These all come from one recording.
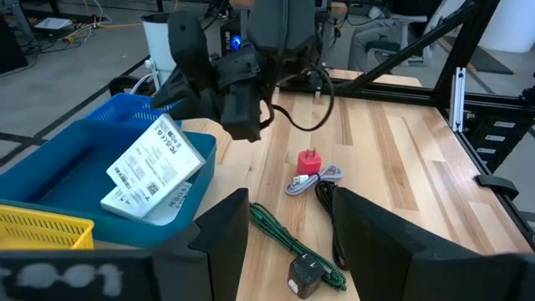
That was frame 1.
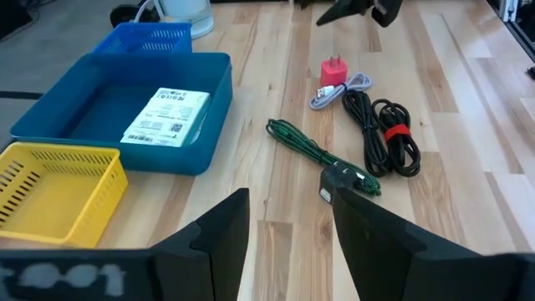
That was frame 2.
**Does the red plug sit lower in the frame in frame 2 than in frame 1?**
No

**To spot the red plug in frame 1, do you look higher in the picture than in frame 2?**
No

